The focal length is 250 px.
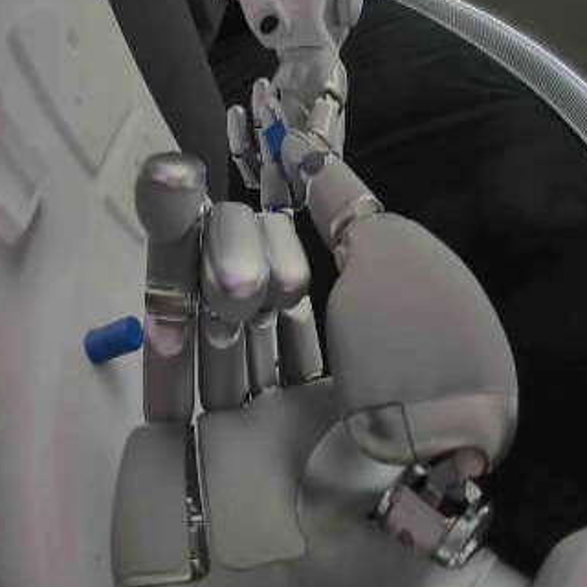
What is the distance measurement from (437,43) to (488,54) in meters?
0.369

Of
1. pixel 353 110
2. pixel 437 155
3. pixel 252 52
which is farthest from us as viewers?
pixel 252 52

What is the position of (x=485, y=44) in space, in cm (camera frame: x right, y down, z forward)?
(124.7, -125.9, 93.2)

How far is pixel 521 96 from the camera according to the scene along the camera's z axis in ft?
2.583

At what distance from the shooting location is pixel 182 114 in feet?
1.141

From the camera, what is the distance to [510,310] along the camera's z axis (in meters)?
0.571

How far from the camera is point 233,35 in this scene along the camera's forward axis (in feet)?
6.334

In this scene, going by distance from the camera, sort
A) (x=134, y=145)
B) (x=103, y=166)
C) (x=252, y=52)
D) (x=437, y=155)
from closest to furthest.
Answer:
(x=103, y=166)
(x=134, y=145)
(x=437, y=155)
(x=252, y=52)

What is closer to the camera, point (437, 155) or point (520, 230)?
point (520, 230)

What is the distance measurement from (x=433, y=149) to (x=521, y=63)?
3.036 ft

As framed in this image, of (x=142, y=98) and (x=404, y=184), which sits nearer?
(x=142, y=98)

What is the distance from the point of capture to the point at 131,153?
204 mm

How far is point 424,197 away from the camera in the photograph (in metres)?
0.795

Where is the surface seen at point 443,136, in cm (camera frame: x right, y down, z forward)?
(65.4, -53.5, 85.4)

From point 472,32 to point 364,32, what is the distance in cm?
80.8

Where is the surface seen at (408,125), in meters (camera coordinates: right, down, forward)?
(0.518, -0.601, 0.925)

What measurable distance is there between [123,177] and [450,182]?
3.265 ft

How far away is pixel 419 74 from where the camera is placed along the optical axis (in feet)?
3.370

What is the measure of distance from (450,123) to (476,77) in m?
0.469

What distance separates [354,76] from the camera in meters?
1.143

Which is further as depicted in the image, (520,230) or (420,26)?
(420,26)

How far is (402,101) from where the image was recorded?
98.4cm

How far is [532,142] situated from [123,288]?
1448 millimetres
